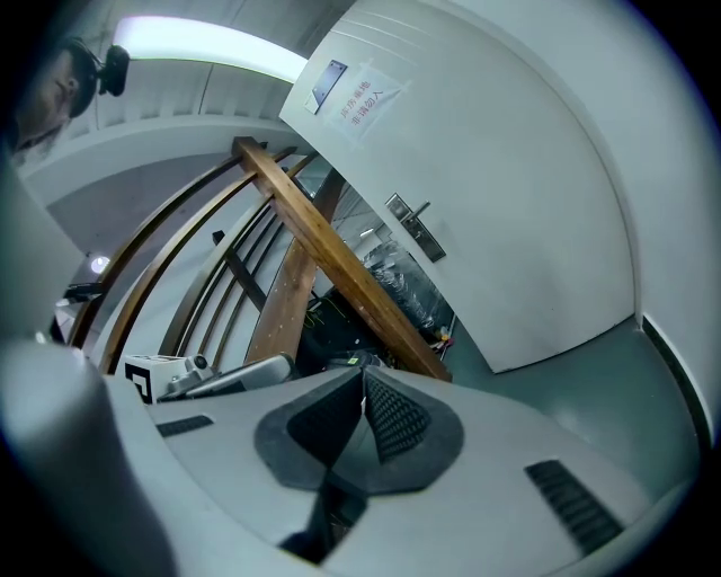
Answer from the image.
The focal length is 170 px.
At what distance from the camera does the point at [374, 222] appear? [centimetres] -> 453.1 centimetres
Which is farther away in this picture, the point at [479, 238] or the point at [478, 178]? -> the point at [479, 238]
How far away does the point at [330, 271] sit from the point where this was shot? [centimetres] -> 97.7 centimetres
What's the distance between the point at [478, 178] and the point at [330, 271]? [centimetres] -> 83.6 centimetres
